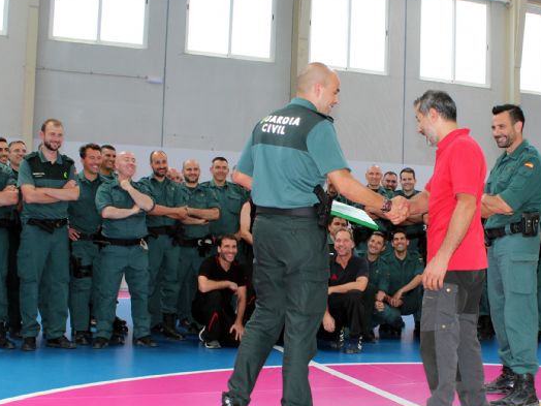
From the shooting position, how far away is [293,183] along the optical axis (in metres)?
3.80

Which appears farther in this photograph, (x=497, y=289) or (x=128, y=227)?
(x=128, y=227)

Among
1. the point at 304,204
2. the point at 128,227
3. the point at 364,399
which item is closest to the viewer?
the point at 304,204

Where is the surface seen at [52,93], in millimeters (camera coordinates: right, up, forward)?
(-4196, 2104, 12868)

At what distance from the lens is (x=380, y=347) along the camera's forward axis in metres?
7.44

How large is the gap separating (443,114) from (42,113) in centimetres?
1048

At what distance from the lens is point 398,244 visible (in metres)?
8.31

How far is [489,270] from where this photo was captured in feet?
16.2

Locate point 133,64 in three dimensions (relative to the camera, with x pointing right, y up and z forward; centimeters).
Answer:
(-273, 276, 1333)

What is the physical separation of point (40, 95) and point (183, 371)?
8683 millimetres

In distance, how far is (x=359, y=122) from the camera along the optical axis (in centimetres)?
1471

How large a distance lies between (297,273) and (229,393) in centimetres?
82

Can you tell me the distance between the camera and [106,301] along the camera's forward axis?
693 cm

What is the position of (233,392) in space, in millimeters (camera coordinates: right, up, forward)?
(-213, -1101, 3858)

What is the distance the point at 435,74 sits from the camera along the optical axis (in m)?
15.5

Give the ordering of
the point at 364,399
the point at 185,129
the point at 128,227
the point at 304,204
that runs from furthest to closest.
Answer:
the point at 185,129 > the point at 128,227 > the point at 364,399 > the point at 304,204

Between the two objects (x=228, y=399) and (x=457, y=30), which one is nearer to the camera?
(x=228, y=399)

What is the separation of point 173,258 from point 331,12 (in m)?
8.65

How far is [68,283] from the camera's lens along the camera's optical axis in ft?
22.8

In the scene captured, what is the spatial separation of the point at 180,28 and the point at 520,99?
27.1ft

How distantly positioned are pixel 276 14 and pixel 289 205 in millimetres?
11081

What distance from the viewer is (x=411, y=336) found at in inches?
334

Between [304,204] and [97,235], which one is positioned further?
[97,235]
